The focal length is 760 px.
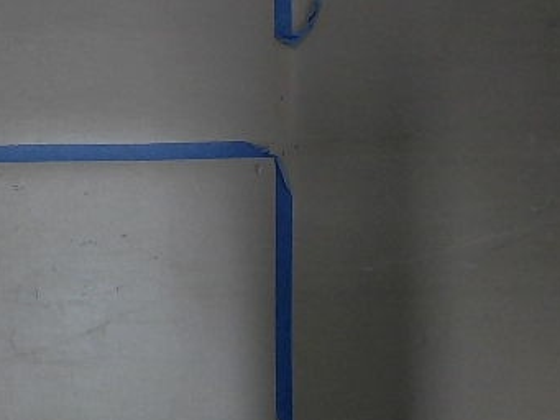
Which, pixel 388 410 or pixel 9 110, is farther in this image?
pixel 388 410

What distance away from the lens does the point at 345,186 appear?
460mm

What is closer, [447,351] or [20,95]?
[20,95]

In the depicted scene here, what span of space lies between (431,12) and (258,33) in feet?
0.33

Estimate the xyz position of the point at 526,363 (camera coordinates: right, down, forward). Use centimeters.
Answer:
(15.4, 9.6, 48.8)

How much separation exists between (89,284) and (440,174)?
223mm

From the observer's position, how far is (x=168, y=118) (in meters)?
0.45

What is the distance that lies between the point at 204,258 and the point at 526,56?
22.4cm

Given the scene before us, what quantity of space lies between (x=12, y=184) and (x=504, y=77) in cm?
29.8

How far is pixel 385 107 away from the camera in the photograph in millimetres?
454

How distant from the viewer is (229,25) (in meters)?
0.44

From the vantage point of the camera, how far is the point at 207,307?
0.47 metres

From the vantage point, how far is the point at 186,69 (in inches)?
17.38

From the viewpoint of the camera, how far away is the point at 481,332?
0.48 m

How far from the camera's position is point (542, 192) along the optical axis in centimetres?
47.0

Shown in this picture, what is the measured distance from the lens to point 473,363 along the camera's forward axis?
0.49m

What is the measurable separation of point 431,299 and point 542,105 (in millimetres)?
133

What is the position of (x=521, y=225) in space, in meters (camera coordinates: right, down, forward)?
(0.146, 0.009, 0.473)

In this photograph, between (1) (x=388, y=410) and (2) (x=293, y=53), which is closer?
(2) (x=293, y=53)

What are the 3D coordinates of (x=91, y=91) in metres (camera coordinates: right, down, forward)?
(-0.110, -0.070, 0.439)

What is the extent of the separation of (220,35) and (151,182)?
0.10 meters
